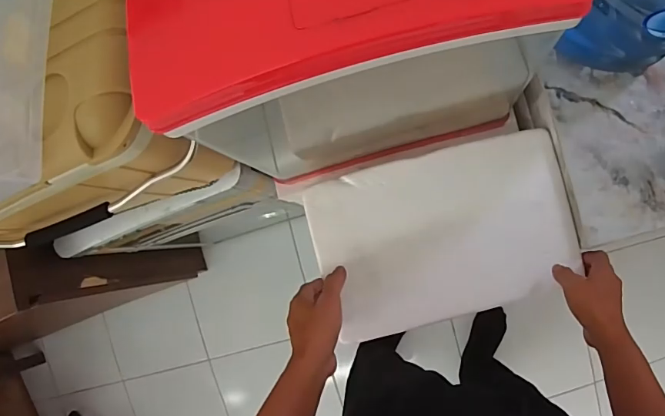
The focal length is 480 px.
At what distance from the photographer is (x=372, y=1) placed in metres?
0.327

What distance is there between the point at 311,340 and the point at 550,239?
350 millimetres

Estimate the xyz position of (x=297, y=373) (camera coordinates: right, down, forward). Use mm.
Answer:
(-43, 179, 502)

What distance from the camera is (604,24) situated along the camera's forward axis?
1.605 ft

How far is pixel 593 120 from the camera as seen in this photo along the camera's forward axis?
0.590 meters

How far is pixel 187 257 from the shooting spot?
1393 mm

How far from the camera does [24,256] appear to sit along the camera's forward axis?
692 millimetres

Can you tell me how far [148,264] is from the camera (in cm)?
113.8

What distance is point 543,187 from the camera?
2.019 ft

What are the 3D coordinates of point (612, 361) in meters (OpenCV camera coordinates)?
(0.309, 0.168, 0.442)

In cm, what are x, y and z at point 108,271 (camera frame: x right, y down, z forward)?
(-50.1, 11.8, 95.7)

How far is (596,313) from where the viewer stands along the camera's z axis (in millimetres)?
472

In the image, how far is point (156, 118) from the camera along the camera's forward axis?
36.2 centimetres

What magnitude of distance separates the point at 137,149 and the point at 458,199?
1.373 feet
